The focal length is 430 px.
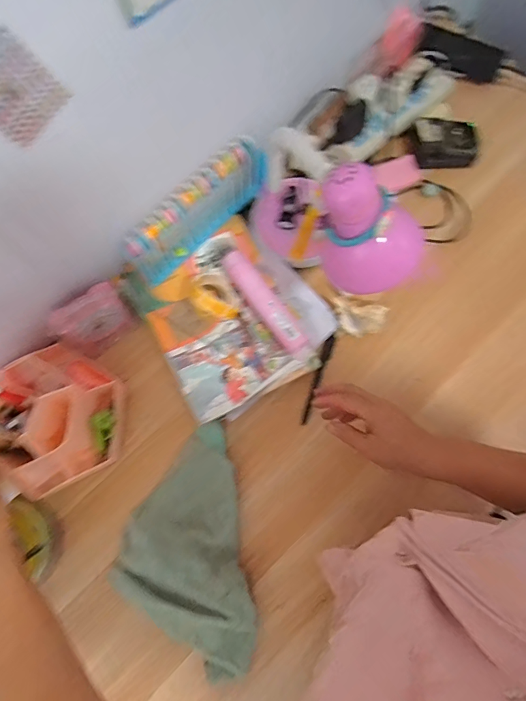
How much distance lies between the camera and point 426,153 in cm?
67.8

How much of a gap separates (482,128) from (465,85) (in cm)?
9.6

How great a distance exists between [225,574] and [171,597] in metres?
0.068

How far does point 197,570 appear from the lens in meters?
0.525

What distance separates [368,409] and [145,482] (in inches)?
14.34

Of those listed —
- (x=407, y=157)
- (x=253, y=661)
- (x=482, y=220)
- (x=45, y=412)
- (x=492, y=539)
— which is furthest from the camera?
(x=482, y=220)

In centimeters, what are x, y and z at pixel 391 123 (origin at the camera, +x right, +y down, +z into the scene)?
(19.5, -34.5, 65.2)

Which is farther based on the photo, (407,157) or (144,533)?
(407,157)

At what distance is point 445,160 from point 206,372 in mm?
497

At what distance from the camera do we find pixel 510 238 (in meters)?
0.943

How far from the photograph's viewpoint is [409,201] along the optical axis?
27.29 inches

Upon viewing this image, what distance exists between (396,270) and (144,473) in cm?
46.0

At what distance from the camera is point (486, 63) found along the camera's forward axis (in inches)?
28.48

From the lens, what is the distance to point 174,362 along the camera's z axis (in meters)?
0.586

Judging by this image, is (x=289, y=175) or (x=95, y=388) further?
(x=289, y=175)

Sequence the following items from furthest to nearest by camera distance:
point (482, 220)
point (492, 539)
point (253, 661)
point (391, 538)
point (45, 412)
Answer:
point (482, 220), point (253, 661), point (45, 412), point (391, 538), point (492, 539)

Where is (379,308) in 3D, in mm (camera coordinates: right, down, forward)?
(162, -58, 598)

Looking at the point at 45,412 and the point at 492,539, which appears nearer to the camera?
the point at 492,539

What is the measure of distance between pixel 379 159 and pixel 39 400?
2.007 ft

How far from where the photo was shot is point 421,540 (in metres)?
0.317

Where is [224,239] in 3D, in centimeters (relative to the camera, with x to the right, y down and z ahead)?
(-5.5, -15.8, 61.3)

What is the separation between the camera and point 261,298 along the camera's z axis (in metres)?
0.587

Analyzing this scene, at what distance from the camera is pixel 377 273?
0.472 metres
